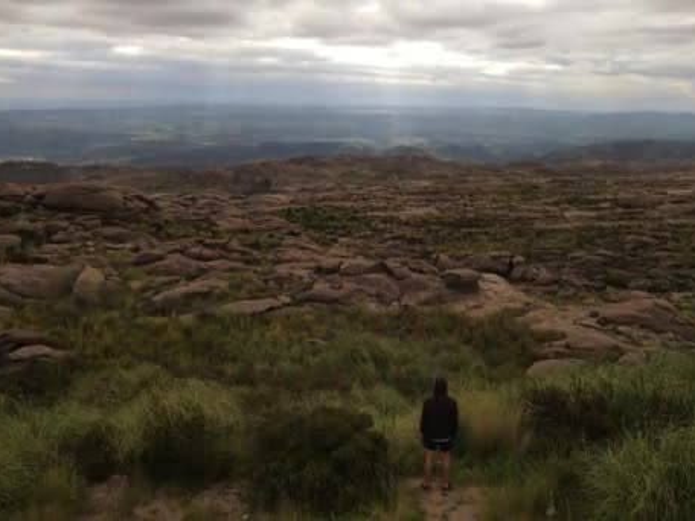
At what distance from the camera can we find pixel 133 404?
10949 millimetres

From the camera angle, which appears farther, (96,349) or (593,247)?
(593,247)

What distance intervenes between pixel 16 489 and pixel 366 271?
18.2 m

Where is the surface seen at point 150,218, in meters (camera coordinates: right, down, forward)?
(-12.03, -2.55, 36.90)

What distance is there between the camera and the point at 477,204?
61685 millimetres

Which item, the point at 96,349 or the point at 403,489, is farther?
the point at 96,349

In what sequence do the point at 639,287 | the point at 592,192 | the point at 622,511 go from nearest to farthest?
1. the point at 622,511
2. the point at 639,287
3. the point at 592,192

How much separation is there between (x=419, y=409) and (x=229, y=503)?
4.92m

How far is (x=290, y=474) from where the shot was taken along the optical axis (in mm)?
8113

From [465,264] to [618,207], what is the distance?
3318cm

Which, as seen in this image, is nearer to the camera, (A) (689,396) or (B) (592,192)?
(A) (689,396)

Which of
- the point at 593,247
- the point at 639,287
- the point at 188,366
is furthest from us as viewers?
the point at 593,247

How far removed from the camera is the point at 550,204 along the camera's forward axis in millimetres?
59994

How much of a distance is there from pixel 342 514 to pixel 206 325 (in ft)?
37.1

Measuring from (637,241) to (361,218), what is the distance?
846 inches

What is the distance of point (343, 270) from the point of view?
991 inches

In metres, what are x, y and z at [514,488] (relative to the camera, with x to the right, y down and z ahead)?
(2.19, 2.99, 7.92)

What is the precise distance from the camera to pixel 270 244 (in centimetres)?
3287

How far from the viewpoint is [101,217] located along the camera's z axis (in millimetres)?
35260

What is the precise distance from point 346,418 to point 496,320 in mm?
11757

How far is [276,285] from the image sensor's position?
76.8 ft

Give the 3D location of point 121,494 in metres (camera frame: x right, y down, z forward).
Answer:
(-3.13, 3.24, 8.38)

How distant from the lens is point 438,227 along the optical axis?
46591 mm
